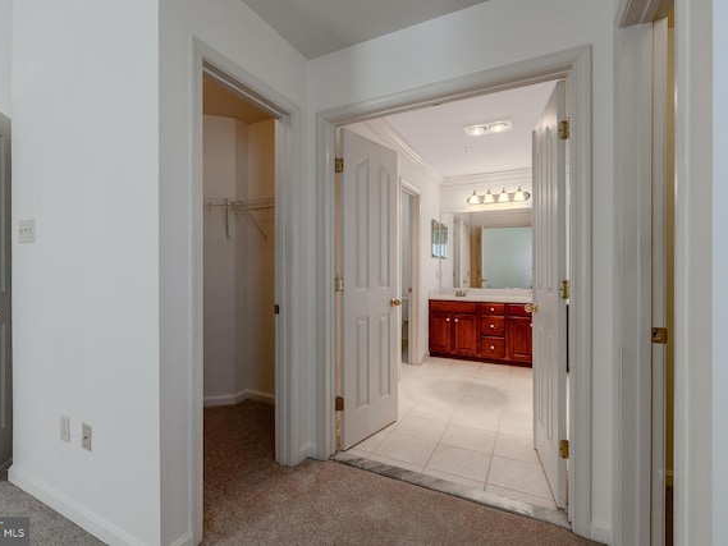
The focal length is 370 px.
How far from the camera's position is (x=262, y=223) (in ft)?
11.0

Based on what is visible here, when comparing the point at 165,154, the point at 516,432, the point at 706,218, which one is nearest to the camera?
the point at 706,218

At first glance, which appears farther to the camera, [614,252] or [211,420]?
[211,420]

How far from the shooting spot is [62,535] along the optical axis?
1533 mm

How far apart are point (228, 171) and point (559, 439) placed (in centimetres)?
313

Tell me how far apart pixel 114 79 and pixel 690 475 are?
84.3 inches

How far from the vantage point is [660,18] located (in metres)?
1.44

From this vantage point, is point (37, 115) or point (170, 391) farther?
point (37, 115)

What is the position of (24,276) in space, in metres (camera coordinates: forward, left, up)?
(1.83, 1.72, -0.02)

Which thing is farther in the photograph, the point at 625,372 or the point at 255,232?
the point at 255,232

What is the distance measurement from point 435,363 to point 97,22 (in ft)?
14.5

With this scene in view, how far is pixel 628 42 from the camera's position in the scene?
1483 mm

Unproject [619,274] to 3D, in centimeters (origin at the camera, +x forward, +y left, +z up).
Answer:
(151, -101, 0)

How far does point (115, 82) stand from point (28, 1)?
0.96m

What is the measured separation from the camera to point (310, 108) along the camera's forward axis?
2323 mm

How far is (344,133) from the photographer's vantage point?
2.40 metres

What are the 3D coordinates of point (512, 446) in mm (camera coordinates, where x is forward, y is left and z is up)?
(2529, -987, -1161)

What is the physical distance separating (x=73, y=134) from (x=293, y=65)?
1221 millimetres

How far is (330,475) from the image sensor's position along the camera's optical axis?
82.6 inches

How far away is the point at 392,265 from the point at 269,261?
1.14m

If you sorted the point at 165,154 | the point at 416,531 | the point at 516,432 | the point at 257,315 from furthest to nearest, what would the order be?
1. the point at 257,315
2. the point at 516,432
3. the point at 416,531
4. the point at 165,154

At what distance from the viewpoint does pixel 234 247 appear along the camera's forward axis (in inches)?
132

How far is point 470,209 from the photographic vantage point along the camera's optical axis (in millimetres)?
5325
